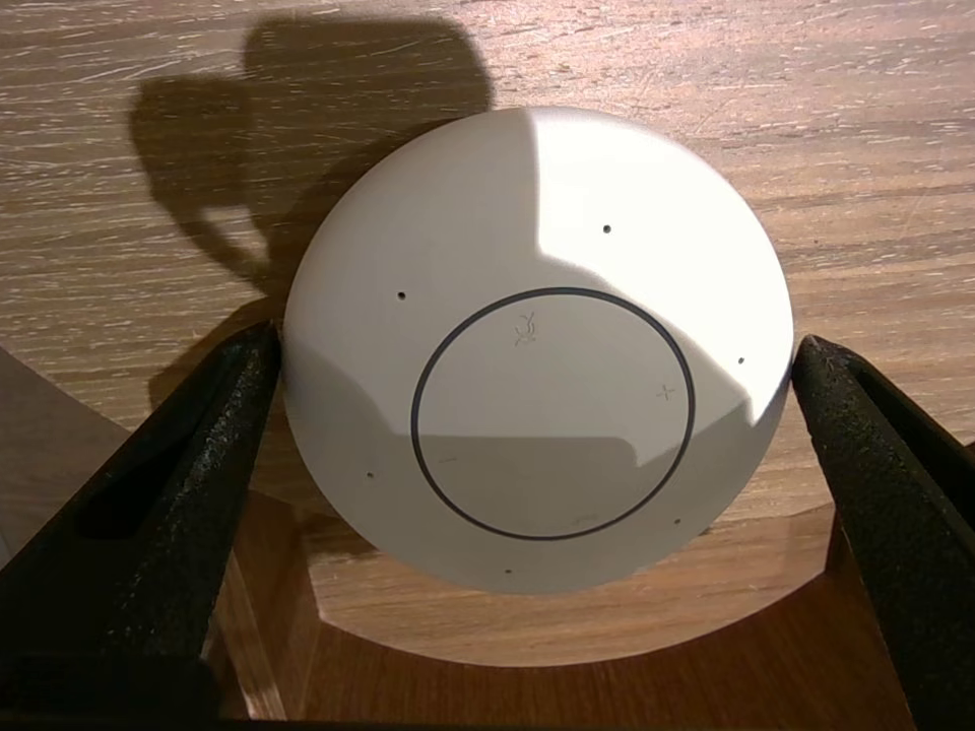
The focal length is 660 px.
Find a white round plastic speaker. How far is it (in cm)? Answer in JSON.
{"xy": [537, 326], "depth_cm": 10.6}
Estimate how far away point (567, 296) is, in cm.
10.5
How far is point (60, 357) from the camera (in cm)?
14.3
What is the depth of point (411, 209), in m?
0.104
